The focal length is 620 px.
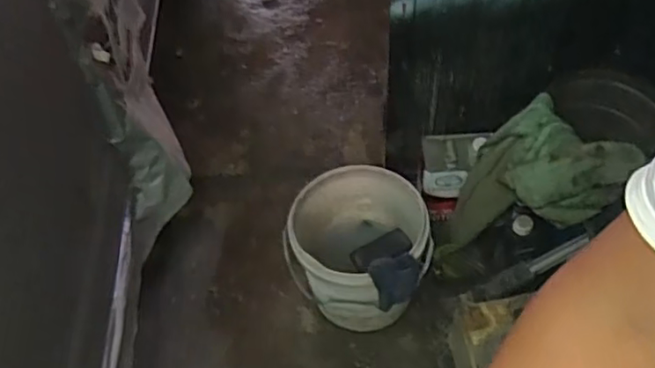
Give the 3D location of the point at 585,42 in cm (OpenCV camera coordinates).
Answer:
(54.5, -29.8, 130.8)

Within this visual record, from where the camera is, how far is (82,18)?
107.2 cm

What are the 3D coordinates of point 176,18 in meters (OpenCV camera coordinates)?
(-0.440, -0.481, 1.809)

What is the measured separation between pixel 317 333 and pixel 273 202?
389mm

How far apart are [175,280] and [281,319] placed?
26.8 cm

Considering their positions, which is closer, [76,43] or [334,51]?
[76,43]

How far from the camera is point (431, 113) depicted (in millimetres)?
1450

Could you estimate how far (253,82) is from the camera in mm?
1843

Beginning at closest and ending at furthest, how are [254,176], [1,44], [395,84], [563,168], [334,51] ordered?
[1,44]
[563,168]
[395,84]
[254,176]
[334,51]

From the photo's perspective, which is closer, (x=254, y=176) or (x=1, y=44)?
(x=1, y=44)

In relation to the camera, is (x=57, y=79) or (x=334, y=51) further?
(x=334, y=51)

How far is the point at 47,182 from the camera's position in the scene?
1.35 m

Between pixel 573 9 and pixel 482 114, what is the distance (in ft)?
1.00

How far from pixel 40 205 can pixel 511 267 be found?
107.3cm

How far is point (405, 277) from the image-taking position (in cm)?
120.2

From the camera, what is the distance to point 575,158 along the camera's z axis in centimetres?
119.7

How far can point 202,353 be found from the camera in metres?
1.42

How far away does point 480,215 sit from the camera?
141.3 centimetres

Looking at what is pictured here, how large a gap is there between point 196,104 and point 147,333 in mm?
686

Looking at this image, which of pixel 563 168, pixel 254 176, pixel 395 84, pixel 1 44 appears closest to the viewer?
pixel 1 44

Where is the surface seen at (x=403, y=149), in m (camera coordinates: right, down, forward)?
(0.187, -0.086, 1.527)

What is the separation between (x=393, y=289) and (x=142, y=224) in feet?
1.92

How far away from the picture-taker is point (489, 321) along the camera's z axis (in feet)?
4.04
